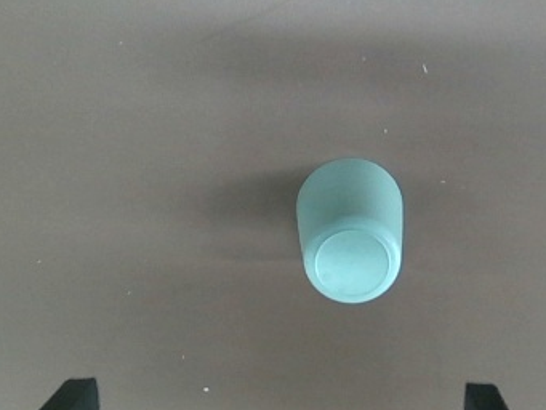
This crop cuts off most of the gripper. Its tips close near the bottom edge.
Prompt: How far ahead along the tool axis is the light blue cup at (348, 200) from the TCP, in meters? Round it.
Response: 0.21 m

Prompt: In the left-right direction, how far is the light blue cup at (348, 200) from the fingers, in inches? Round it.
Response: 1 in right

